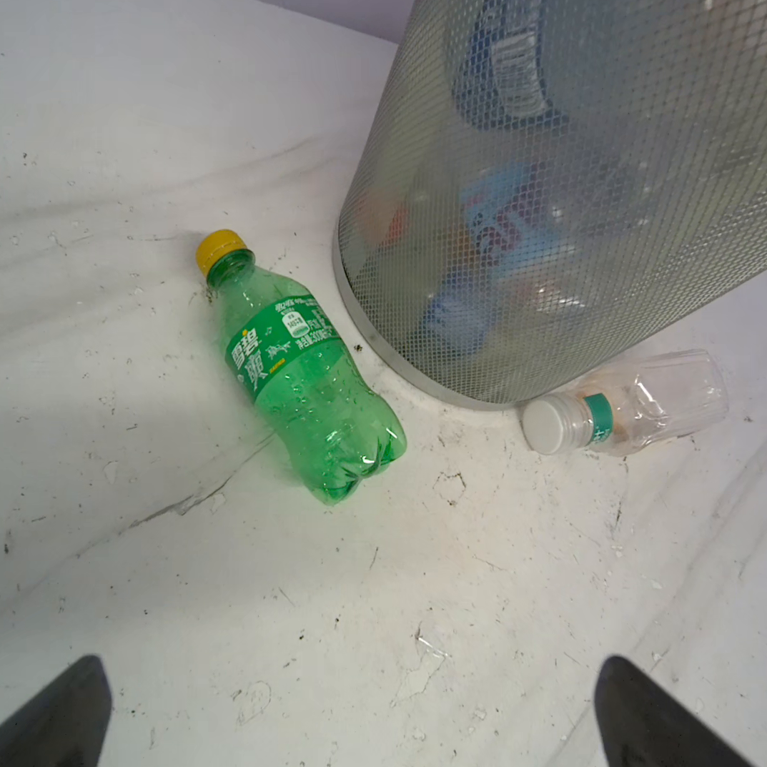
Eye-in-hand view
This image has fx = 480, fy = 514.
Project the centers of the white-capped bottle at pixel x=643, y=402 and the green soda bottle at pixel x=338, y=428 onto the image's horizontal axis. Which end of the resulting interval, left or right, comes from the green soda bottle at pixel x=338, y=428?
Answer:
left
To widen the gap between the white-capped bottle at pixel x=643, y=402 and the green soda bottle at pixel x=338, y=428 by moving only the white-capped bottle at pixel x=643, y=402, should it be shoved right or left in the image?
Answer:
right
